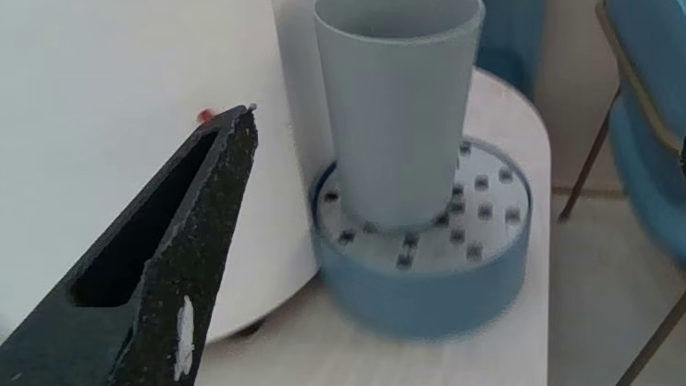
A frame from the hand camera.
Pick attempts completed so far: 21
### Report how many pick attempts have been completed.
21 pick attempts

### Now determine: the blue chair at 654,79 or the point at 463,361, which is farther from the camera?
The blue chair at 654,79

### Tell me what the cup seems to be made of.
The cup seems to be made of plastic.

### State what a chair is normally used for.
A chair is normally used for sitting on.

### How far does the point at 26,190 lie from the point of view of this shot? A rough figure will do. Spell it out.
Two hundred seventy-one millimetres

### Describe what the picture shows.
A grey cup stands on a round blue base with a perforated light top, on a pale table, with a black gripper finger at the left and blue chairs in the background.

